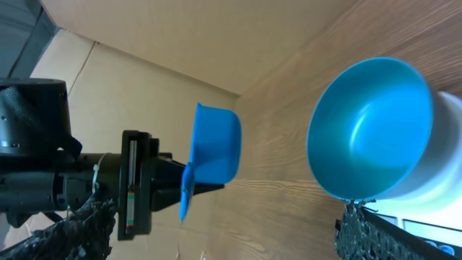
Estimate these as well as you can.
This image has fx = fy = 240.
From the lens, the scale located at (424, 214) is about 9.9 in away.
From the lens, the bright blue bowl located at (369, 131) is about 12.7 in away.
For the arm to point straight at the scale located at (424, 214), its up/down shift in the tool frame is 4.6 in down.
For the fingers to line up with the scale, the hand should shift 8.3 in to the right.
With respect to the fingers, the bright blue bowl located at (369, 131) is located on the right.
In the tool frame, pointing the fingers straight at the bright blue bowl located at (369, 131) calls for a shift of 7.6 in to the right and 2.6 in down.
